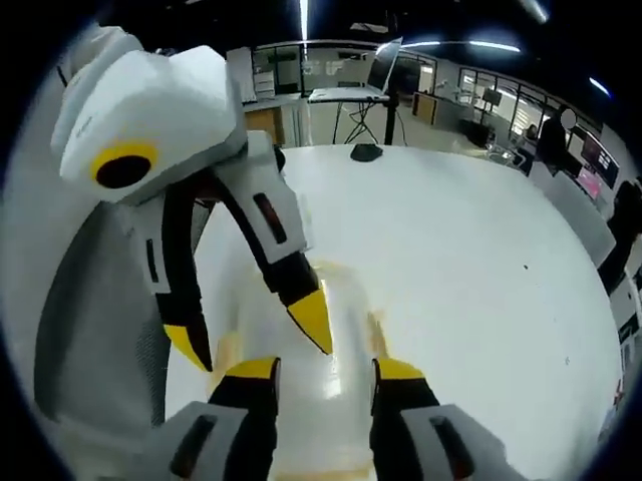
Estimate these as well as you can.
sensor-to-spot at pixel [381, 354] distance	0.20 m
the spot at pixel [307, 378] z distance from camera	0.19 m
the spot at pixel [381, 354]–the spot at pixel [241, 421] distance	0.19 m
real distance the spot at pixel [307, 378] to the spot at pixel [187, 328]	0.13 m
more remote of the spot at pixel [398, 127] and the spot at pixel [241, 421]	the spot at pixel [398, 127]
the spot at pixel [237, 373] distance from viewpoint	0.08 m
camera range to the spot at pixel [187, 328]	0.11 m
